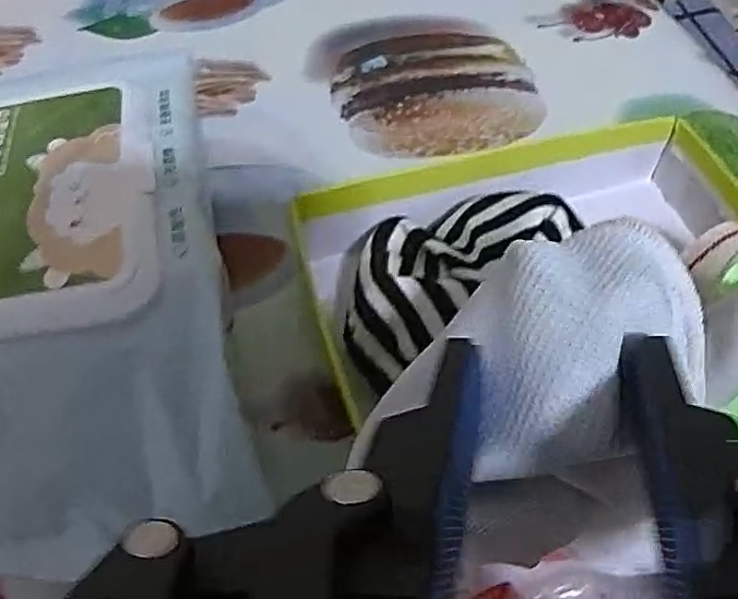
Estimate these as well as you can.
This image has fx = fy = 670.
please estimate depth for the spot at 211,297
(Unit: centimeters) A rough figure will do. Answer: 16
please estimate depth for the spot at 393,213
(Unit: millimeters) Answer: 220
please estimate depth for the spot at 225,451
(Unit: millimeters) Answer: 153
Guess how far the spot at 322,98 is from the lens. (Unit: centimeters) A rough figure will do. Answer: 28
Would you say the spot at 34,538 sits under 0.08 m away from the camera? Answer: no
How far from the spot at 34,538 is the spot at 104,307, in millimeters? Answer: 64
